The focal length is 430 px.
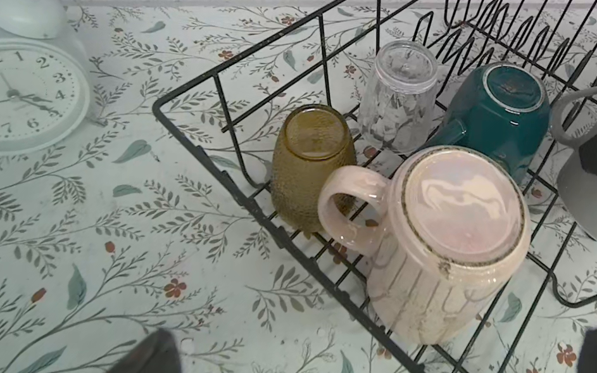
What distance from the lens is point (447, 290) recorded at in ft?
0.741

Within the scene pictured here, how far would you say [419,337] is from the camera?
0.287 m

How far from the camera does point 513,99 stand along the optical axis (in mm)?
271

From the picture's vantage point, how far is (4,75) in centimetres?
35.8

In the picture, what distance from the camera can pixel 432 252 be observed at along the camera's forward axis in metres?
0.219

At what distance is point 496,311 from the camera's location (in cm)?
33.7

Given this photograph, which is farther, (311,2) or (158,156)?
(311,2)

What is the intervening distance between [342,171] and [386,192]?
0.108 feet

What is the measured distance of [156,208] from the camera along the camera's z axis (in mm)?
400

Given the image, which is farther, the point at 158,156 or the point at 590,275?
the point at 158,156

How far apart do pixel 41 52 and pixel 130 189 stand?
0.392 ft

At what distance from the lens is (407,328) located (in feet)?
0.930

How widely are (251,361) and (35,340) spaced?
0.144m

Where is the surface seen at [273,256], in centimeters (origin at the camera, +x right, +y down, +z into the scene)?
(-1.6, 5.1, 37.3)

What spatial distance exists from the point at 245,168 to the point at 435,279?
234 millimetres

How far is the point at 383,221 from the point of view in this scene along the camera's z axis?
252 millimetres

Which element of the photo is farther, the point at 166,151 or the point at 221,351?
the point at 166,151

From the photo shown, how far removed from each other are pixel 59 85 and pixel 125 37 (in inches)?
5.68

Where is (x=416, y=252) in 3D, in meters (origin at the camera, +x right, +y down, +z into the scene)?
(0.063, 0.033, 0.224)

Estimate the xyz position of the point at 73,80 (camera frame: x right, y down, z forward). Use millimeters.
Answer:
(-179, -86, 390)

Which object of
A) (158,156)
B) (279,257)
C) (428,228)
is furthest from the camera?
(158,156)

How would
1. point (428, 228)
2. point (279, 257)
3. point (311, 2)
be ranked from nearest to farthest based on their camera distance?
point (428, 228)
point (279, 257)
point (311, 2)

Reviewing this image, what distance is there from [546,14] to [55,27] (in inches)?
22.57
